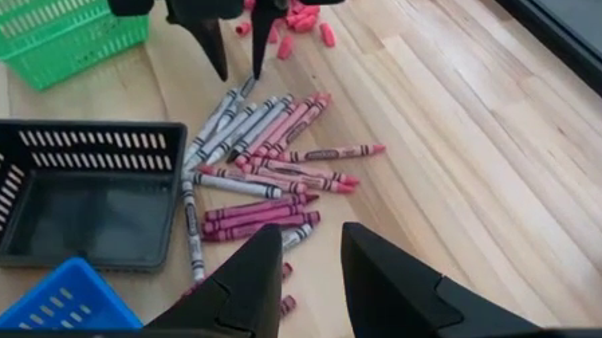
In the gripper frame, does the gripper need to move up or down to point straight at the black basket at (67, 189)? down
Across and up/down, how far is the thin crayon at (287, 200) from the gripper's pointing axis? left: 0.1 inches, then down: 3.6 inches
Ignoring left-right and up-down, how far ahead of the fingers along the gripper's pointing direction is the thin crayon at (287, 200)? about 8.6 inches
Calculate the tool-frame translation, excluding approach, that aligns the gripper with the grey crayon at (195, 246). left: 2.8 inches, then down: 4.5 inches
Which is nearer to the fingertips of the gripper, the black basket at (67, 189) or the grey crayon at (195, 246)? the grey crayon
